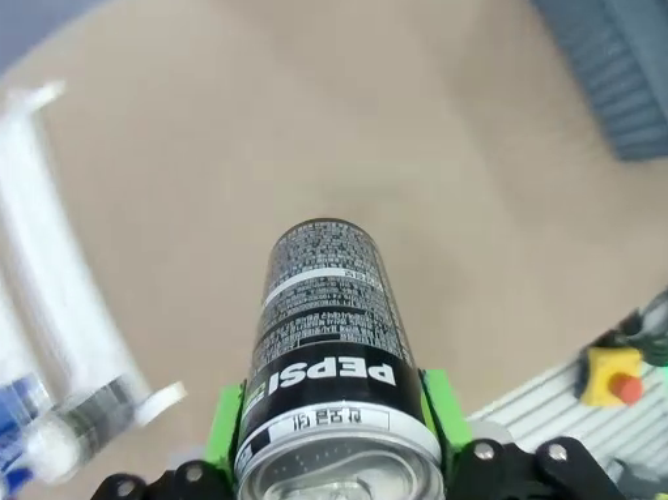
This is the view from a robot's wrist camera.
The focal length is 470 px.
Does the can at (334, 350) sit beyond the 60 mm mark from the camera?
Yes
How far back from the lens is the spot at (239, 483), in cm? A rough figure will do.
Approx. 10 cm
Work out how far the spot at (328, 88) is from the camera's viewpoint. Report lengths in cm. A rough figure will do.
Approx. 45 cm
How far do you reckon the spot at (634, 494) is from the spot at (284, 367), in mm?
Approx. 744 mm
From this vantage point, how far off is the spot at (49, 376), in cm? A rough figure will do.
Approx. 45 cm
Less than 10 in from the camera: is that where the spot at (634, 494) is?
No
